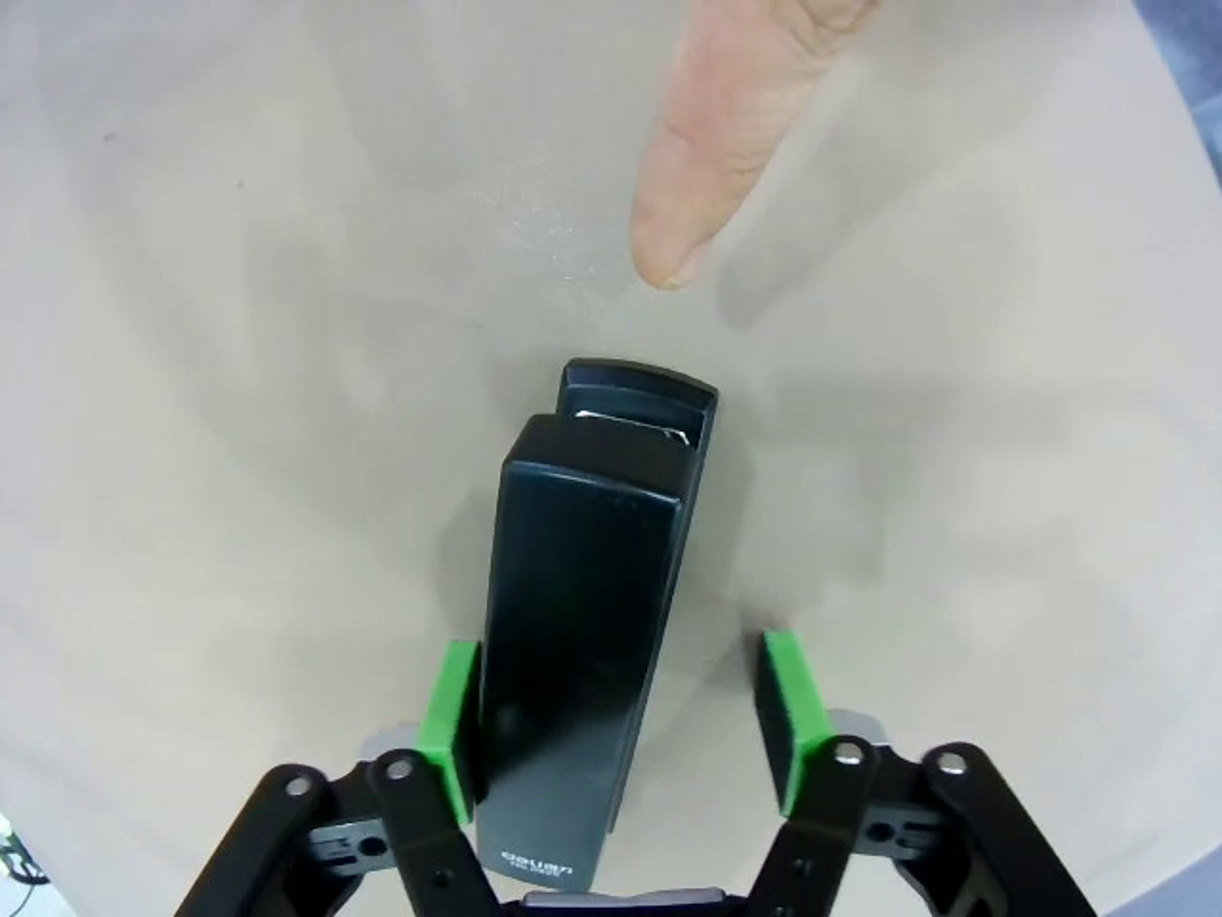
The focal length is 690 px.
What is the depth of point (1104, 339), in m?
0.128
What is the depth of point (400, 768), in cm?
9.8
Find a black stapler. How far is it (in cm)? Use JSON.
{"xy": [583, 652], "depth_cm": 10.3}
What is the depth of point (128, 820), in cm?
22.1
